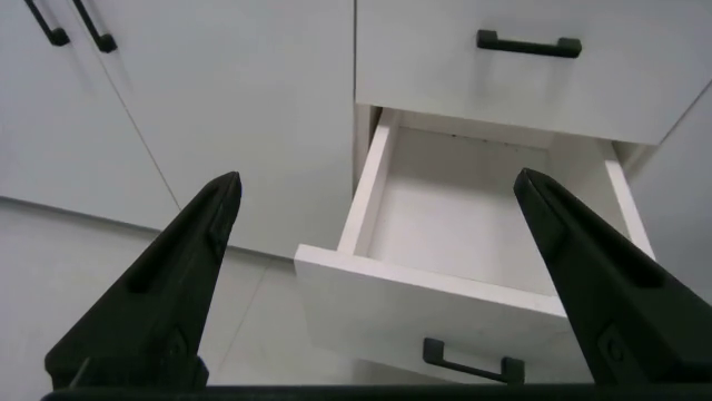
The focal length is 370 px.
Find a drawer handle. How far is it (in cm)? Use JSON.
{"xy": [567, 48], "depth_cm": 35.7}
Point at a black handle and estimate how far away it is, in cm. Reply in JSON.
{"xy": [105, 40], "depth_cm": 48.0}
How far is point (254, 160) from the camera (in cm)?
60.0
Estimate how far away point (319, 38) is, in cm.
42.0
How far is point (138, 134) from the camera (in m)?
0.621
